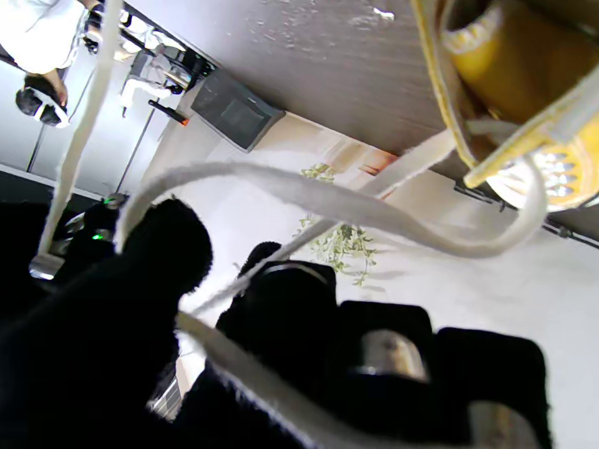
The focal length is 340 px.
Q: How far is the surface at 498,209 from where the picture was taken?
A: Estimated at 422mm.
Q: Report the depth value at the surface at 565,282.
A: Looks like 347mm.
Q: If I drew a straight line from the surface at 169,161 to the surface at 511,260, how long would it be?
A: Looks like 804mm.
